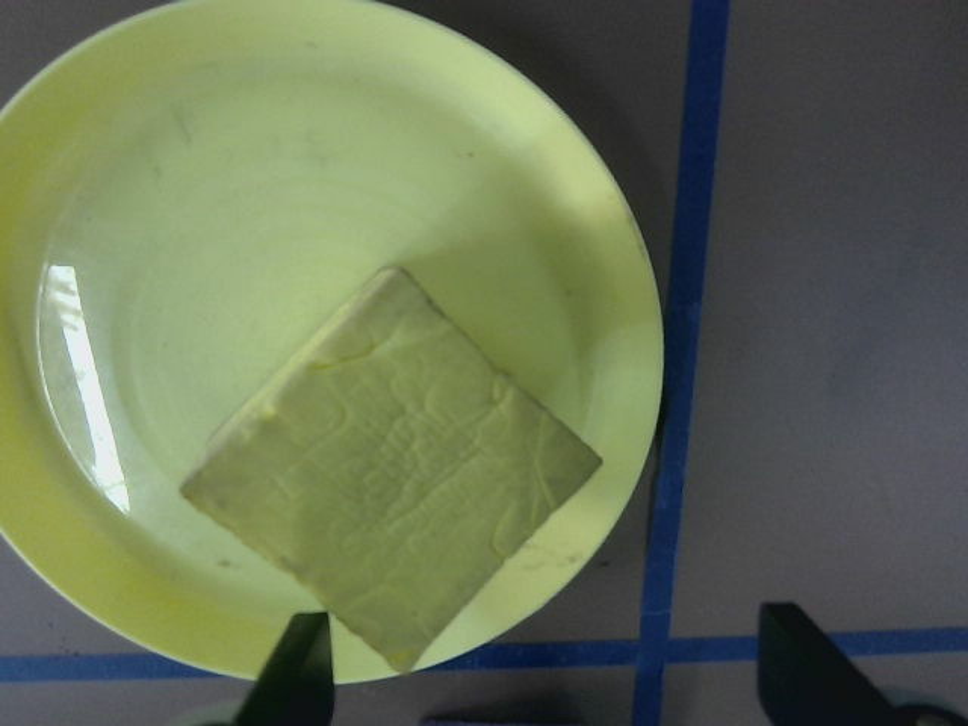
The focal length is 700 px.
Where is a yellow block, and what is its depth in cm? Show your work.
Location: (390, 462)
Edge pixels: (282, 371), (495, 570)
Apparent size = sqrt((495 - 282)**2 + (570 - 371)**2) = 291 px
True size ~ 6.5 cm
Depth = focal length * true size / apparent size = 700 * 6.5 / 291 = 15.6 cm
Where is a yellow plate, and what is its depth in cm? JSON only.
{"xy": [136, 197], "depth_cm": 18.0}
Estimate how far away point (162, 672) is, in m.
0.223
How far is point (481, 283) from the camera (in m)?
0.192
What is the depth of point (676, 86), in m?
0.185
